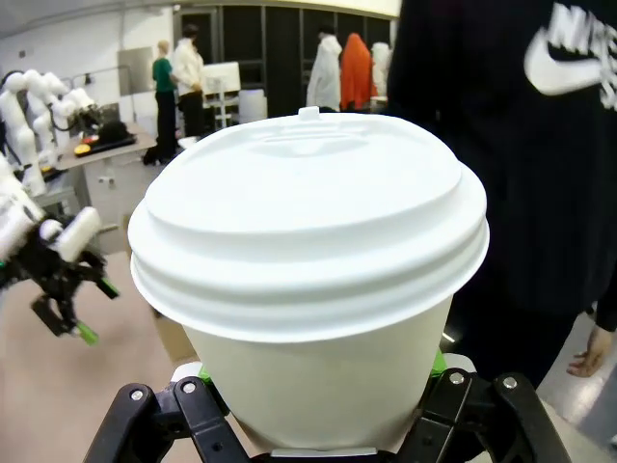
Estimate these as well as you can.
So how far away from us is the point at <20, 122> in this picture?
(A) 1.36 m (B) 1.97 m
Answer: A
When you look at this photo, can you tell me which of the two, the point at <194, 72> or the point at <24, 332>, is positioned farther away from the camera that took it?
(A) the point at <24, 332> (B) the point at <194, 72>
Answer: B
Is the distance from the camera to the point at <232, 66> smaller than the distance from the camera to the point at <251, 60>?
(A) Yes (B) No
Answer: A
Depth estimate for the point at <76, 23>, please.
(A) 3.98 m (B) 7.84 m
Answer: A
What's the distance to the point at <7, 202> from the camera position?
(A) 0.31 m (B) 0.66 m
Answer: A
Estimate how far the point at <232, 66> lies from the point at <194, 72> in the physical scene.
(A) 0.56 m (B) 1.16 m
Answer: B
